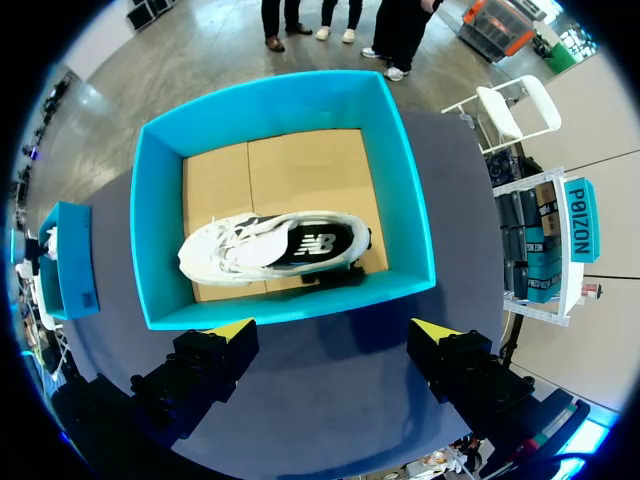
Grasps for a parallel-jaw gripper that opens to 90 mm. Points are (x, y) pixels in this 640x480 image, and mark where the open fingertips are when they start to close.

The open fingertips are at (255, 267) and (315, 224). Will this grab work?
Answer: No

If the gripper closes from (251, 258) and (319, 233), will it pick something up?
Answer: No

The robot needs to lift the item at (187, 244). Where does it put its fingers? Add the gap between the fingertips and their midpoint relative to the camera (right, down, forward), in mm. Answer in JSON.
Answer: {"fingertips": [[273, 212], [282, 284]], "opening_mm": 88, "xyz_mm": [-68, 3, 247]}

